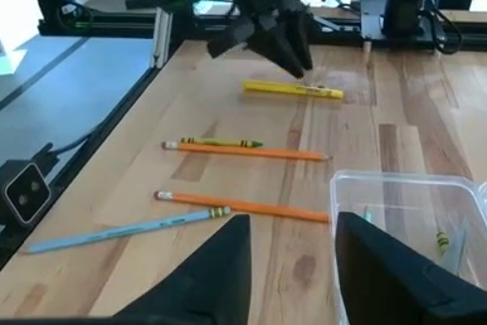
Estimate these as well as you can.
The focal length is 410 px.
The Euclidean distance from the gripper fingertips to the yellow pen at column 292, row 91 is 450 mm.
